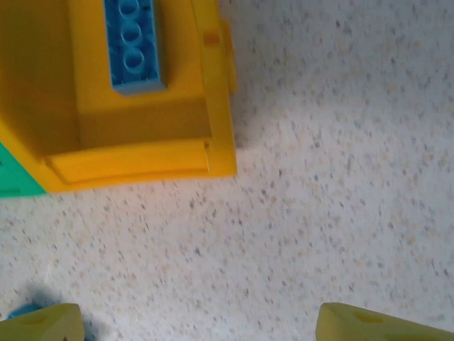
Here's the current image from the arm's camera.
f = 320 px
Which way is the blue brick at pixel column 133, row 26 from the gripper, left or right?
Left.
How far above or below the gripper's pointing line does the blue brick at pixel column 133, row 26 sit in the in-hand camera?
Up 81 mm.
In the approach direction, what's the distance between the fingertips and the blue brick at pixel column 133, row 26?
149 mm.
